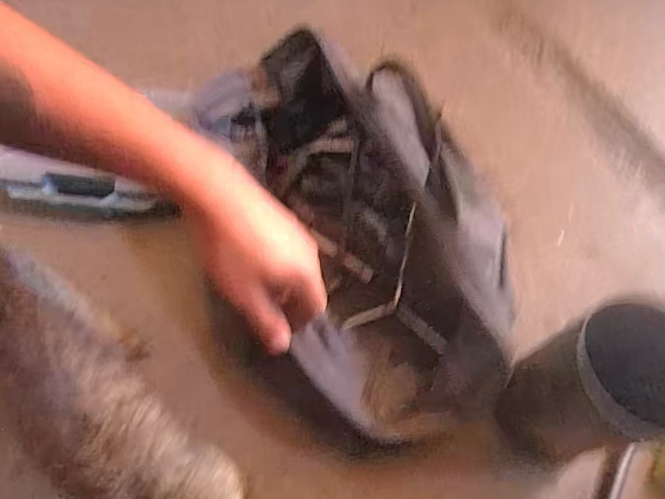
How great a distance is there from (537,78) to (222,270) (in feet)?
2.236

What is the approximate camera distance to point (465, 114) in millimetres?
755

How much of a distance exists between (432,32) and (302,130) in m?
0.274

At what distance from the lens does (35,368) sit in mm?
299

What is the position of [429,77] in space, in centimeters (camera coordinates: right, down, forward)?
(15.1, -26.7, 75.1)

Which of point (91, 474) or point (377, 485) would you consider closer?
point (91, 474)

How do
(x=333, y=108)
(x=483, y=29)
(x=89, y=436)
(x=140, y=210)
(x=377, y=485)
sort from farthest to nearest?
(x=483, y=29), (x=333, y=108), (x=140, y=210), (x=377, y=485), (x=89, y=436)

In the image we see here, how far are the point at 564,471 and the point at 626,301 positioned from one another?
0.227 metres

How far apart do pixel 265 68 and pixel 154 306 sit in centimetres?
33.3

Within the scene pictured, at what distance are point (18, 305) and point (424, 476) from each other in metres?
0.419

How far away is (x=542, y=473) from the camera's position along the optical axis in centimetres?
51.9

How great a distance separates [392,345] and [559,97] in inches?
20.53

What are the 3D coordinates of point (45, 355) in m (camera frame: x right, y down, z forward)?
(-0.178, 0.065, 0.302)

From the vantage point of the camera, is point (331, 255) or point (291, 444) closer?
point (291, 444)

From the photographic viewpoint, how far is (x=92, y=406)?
30.2 cm

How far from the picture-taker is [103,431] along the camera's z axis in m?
0.305

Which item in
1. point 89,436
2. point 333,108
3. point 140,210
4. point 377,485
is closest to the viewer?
point 89,436

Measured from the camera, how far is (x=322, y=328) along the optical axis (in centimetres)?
51.5

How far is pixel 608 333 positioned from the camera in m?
0.411

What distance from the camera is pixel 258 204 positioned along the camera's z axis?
0.341 meters

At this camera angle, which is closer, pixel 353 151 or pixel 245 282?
pixel 245 282

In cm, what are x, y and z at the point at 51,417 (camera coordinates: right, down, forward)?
(-17.0, 10.2, 29.6)

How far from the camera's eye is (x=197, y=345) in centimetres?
57.3
